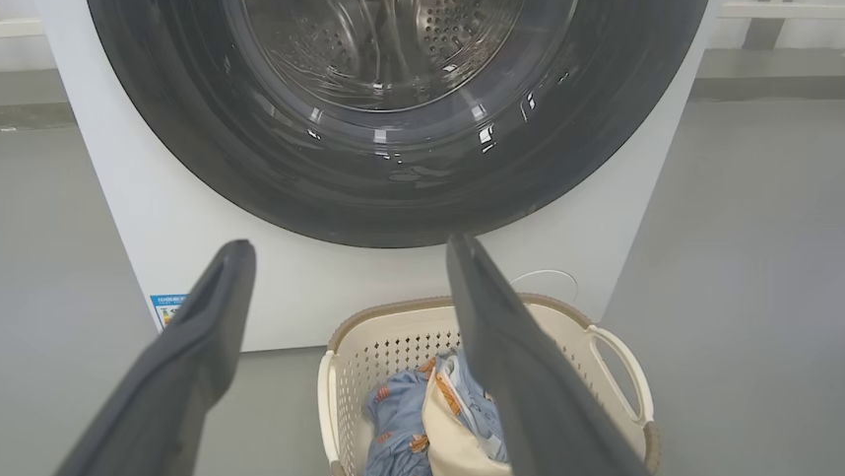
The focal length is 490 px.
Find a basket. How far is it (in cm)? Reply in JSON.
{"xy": [389, 339], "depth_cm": 55.9}
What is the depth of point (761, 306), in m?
0.720
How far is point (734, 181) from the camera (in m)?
1.010
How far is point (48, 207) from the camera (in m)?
0.957
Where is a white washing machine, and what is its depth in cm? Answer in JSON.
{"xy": [380, 9], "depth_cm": 45.4}
